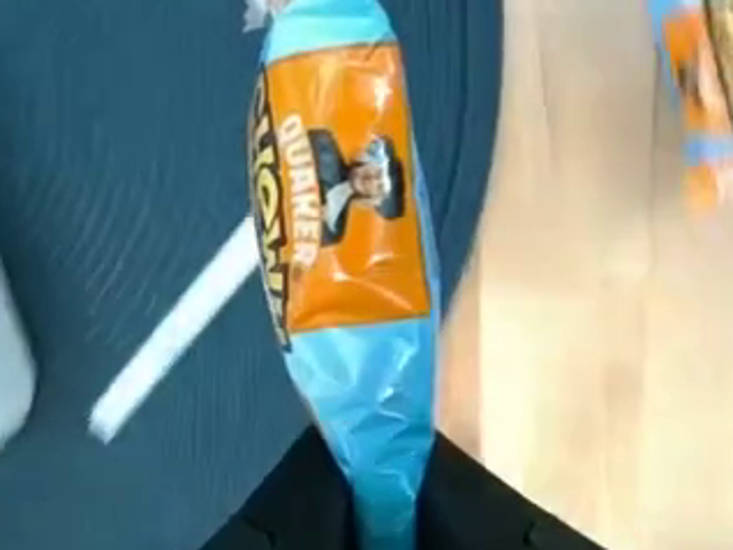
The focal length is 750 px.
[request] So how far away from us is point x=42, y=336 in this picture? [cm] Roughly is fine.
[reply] Maybe 25 centimetres.
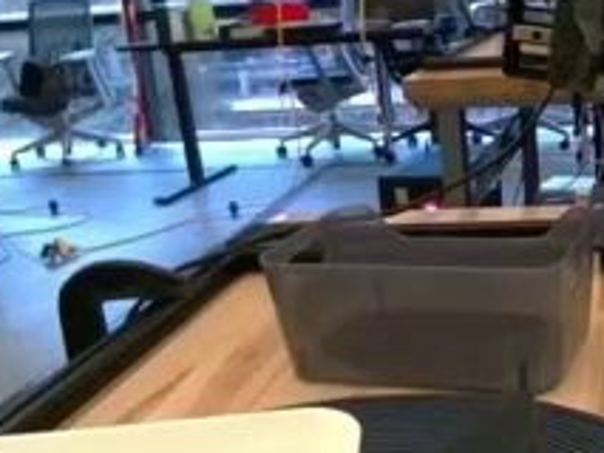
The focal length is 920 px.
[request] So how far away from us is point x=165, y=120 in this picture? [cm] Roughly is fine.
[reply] Maybe 494 centimetres.
